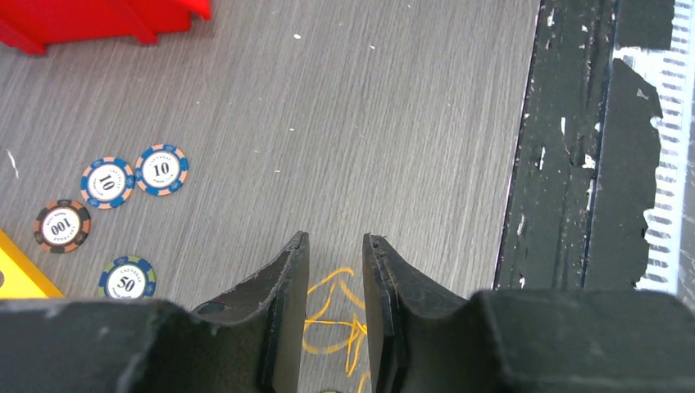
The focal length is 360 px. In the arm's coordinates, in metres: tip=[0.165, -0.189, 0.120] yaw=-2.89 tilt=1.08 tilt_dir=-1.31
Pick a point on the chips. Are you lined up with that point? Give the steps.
Chips: pixel (161, 169)
Where the gripper would land, going straight down: (345, 253)
Gap right in the image ≈ -0.139 m
Gap up in the image ≈ 0.063 m
Image right, in the arm's axes = (cos(yaw), sin(yaw)) = (cos(-2.89), sin(-2.89)) = (-0.969, -0.249)
Image up, in the arm's axes = (-sin(yaw), cos(yaw)) = (0.249, -0.969)
Move = gap right * image right + gap up * image up = -0.139 * (-0.969, -0.249) + 0.063 * (0.249, -0.969) = (0.150, -0.026) m
Target = tip + move = (0.165, -0.189) + (0.150, -0.026) = (0.315, -0.215) m
Distance to move = sqrt(0.150^2 + (-0.026)^2) = 0.152 m
Lined up (within 0.02 m)? 0.152 >= 0.02, so no
